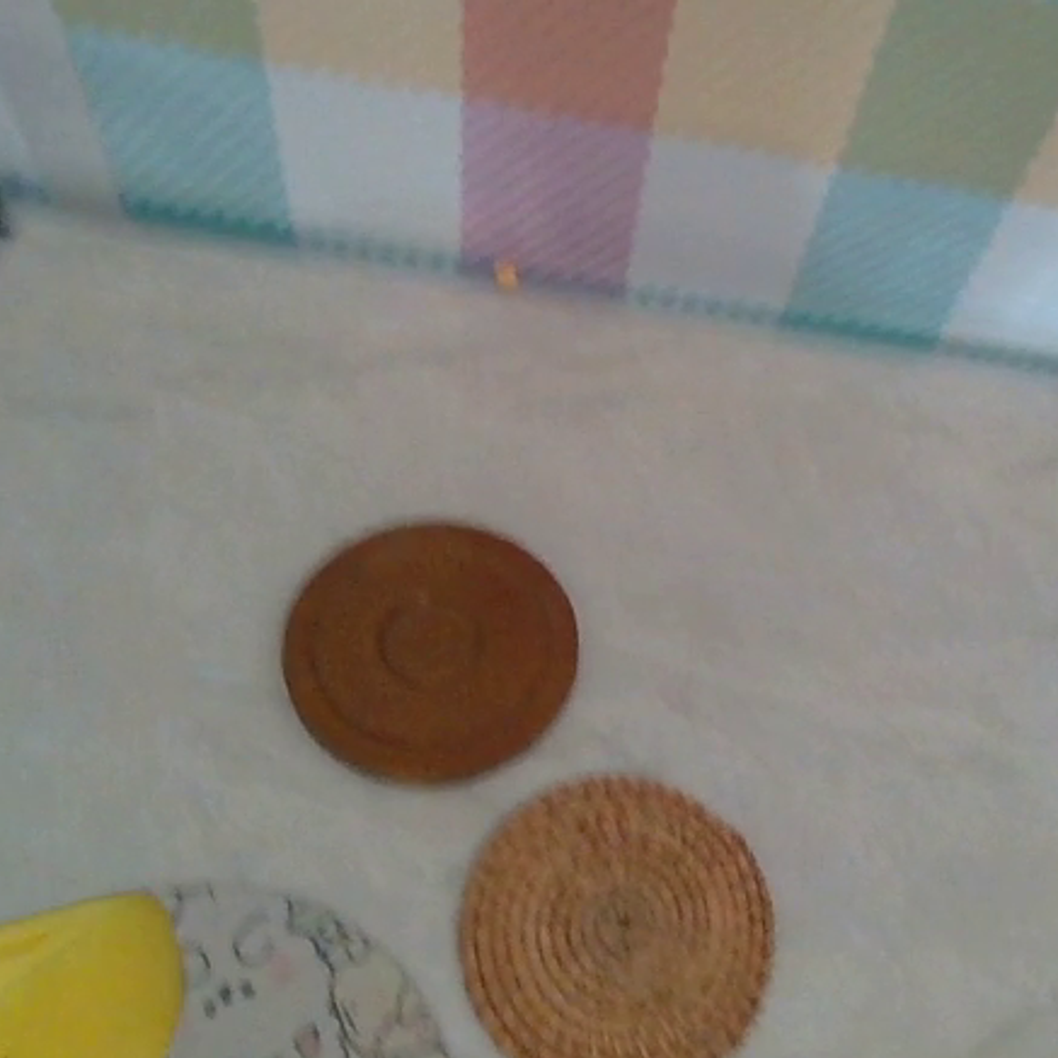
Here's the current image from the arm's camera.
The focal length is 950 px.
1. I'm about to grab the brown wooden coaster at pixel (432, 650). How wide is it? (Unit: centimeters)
Something like 10.9 centimeters.
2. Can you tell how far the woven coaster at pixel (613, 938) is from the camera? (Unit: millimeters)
That's 320 millimeters.
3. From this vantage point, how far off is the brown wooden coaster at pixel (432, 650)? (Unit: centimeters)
Roughly 36.0 centimeters from the viewpoint.
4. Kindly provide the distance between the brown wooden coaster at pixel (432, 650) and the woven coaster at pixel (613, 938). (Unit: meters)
approx 0.124 meters
